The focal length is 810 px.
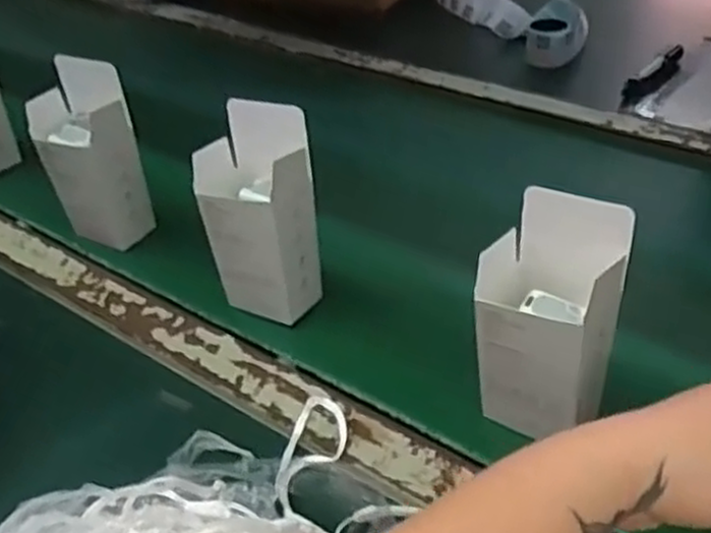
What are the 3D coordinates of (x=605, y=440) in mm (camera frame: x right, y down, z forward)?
(97, 68, 313)

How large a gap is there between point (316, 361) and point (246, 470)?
0.687ft

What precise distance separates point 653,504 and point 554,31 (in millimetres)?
685

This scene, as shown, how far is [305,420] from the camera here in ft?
1.684

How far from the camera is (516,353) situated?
46.1 cm

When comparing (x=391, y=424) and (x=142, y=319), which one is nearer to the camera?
(x=391, y=424)

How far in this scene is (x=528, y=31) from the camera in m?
0.907

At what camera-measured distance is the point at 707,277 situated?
704 mm

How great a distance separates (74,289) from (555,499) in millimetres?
462

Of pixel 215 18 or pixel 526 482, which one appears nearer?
pixel 526 482

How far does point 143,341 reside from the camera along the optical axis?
59.0 cm

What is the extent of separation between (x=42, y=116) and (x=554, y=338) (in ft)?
1.473

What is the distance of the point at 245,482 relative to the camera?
45.0 centimetres

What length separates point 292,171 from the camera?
550 millimetres

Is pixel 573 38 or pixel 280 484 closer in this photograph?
pixel 280 484

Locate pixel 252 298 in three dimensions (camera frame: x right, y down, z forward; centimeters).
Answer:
(-7.5, 2.3, 59.4)

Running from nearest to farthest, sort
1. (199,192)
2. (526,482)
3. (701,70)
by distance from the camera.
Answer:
1. (526,482)
2. (199,192)
3. (701,70)

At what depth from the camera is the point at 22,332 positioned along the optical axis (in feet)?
2.094

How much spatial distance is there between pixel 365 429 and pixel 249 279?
0.488 feet

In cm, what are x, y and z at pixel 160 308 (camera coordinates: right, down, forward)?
(-14.8, 3.2, 62.0)

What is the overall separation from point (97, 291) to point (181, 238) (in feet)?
0.401

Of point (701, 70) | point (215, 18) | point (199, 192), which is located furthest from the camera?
point (215, 18)

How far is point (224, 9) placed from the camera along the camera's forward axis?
1.141 metres
